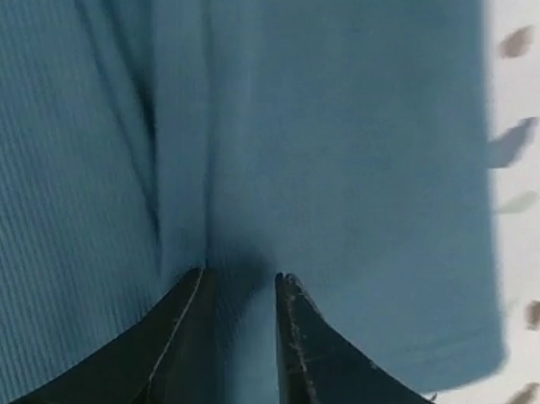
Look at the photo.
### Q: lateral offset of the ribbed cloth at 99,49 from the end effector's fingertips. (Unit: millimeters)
That's 31 mm left.

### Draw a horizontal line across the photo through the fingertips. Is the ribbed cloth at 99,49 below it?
No.

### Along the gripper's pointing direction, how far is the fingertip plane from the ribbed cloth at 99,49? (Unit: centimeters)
Roughly 3.1 cm ahead of the tips.

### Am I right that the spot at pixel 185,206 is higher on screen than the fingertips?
Yes.

